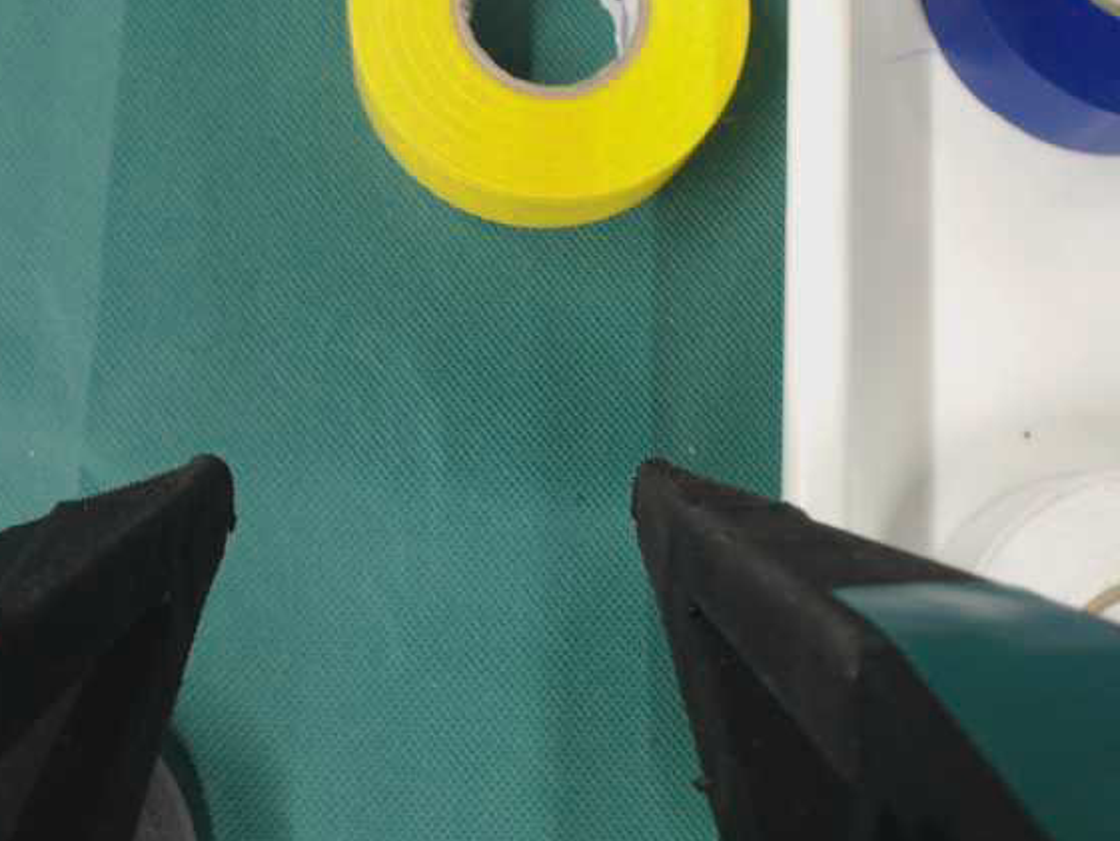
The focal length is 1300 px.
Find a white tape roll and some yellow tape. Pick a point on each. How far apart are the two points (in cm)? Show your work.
White tape roll: pixel (1047, 540), depth ≈ 23.1 cm
Yellow tape: pixel (518, 152), depth ≈ 23.4 cm
Difference across the image ≈ 11.7 cm
Depth difference = 23.4 − 23.1 = 0.3 cm
Total distance = √(difference across the image² + depth difference²) = √(11.7² + 0.3²) = 11.7 cm
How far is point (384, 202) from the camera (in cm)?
25.2
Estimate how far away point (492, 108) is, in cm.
23.5
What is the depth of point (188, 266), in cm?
24.8
